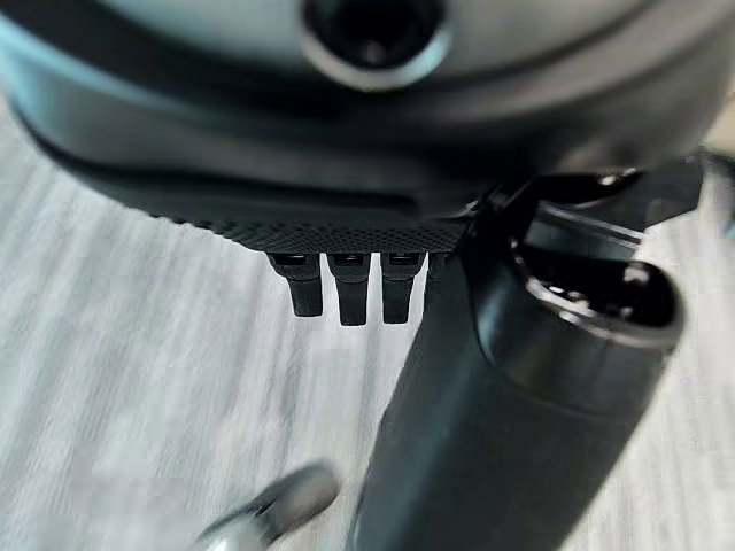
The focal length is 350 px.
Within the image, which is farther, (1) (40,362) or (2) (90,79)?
(1) (40,362)

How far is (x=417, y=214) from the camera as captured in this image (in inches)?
2.82

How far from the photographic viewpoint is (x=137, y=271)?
0.617 m

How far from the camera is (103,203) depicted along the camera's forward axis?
64.5cm

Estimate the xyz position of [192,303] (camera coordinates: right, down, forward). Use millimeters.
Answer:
(-339, 26, 616)

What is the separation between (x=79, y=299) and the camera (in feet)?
1.911

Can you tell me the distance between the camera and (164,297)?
610 millimetres

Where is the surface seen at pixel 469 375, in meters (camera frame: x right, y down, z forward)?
(0.015, 0.015, 0.061)

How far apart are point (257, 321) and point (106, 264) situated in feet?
0.918

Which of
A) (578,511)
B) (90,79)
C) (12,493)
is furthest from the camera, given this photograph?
(12,493)

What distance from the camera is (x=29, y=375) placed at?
532mm

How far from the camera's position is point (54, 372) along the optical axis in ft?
1.772

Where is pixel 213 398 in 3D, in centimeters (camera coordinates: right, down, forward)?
(-27.9, 17.9, 56.9)

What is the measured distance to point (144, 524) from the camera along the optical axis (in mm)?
494

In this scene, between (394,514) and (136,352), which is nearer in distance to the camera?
(394,514)

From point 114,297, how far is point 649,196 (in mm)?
737

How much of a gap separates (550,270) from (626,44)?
32 millimetres

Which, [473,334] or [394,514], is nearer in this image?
[473,334]

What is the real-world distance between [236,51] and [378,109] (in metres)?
0.021

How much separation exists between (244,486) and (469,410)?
23.33 inches

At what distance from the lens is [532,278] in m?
0.056

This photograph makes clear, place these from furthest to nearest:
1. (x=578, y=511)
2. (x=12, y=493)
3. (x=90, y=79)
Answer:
(x=12, y=493) > (x=578, y=511) > (x=90, y=79)

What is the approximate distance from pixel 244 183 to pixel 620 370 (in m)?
0.070
